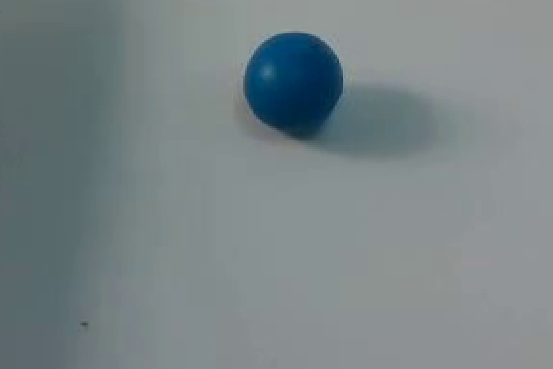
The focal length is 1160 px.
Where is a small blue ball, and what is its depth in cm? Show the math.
Position in the image: (295, 79)
Opposite edges: (270, 127), (315, 37)
Apparent size = √((315 - 270)² + (127 - 37)²) = 101 px
Real size ≈ 4.4 cm
Depth = focal length × real size / apparent size = 1160 × 4.4 / 101 = 50.5 cm
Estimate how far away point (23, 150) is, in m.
0.527
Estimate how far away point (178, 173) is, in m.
0.513
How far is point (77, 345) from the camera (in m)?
0.458
